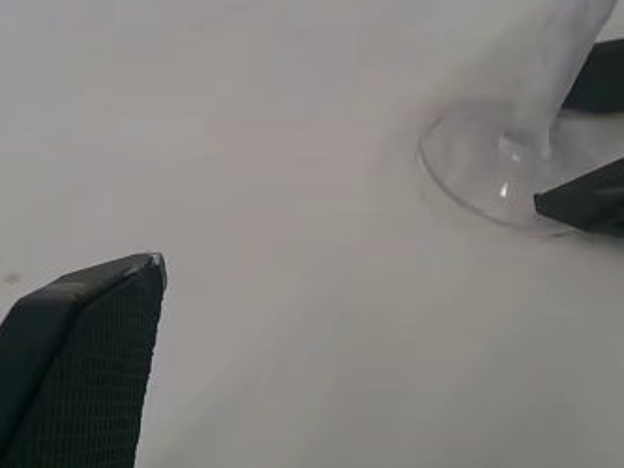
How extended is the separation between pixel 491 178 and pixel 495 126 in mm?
30

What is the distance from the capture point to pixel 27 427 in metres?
0.06

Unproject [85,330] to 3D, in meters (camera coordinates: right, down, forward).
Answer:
(-0.023, 0.010, 0.077)

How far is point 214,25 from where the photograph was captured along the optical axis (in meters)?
0.32

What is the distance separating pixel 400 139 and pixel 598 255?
3.24 inches

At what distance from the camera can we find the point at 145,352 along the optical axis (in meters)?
0.10

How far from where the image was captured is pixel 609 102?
26.5 cm

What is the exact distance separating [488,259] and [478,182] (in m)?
0.04

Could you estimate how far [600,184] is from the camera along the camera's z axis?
0.21 meters

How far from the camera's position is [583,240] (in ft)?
0.74

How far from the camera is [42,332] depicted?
73 mm

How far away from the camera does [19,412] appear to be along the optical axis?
0.06m

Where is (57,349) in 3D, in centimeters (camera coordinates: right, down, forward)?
(-2.4, 1.1, 7.1)

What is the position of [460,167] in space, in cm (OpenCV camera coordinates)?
(5.2, -2.3, 25.4)

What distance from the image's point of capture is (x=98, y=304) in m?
0.08
